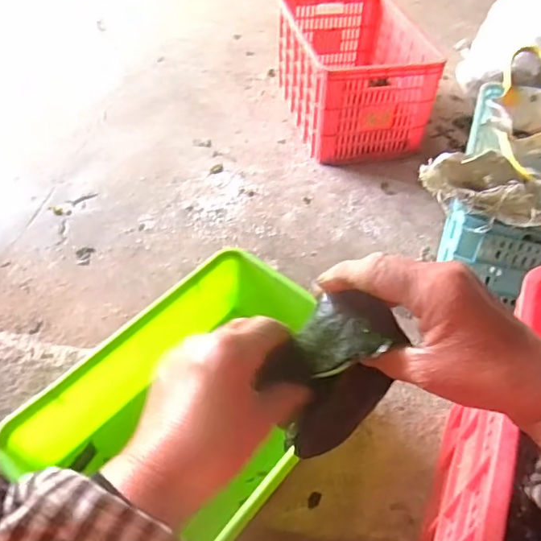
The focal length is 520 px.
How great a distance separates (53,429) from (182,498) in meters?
0.436

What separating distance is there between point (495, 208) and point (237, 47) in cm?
156.9

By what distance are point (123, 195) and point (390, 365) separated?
1322 mm

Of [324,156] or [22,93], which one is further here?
[22,93]

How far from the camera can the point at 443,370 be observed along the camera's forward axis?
0.259 meters

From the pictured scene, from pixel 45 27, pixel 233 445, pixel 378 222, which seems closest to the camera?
pixel 233 445

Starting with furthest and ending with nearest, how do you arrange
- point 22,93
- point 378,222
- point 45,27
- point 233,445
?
point 45,27, point 22,93, point 378,222, point 233,445

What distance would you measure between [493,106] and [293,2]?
0.825 meters

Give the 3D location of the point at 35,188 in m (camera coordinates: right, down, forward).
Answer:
(-0.673, -0.234, 1.496)

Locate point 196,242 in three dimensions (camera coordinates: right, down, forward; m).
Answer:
(-0.193, -0.072, 1.346)

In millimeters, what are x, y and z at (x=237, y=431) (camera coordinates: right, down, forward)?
(-17, 84, 269)

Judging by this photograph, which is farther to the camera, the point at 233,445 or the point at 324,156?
the point at 324,156

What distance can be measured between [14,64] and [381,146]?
1447mm

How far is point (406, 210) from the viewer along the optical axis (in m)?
1.462

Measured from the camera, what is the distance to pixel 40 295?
122.3 cm

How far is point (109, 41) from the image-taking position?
217.8cm

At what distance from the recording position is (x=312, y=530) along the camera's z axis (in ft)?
2.174

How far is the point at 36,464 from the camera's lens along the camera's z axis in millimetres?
607

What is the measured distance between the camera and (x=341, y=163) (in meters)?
1.604

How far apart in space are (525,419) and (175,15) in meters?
2.466

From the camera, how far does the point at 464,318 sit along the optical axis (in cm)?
25.4

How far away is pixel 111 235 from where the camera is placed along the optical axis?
4.511 ft

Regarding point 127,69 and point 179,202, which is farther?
point 127,69
